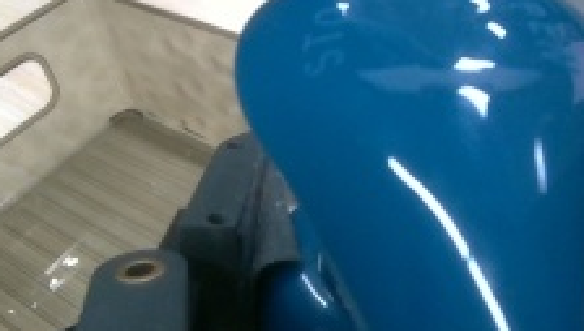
the surface at (155, 48) z distance from camera - 10.7 in
spatial distance the surface at (285, 298) to the surface at (155, 48) - 8.7 in
further back: the surface at (11, 139) or the surface at (285, 298) - the surface at (11, 139)
camera range to the surface at (40, 306) - 9.5 in
the surface at (1, 152) distance from lens - 10.5 in
depth to the surface at (131, 152) - 11.8 in
the surface at (199, 261) depth from viewpoint - 2.9 in
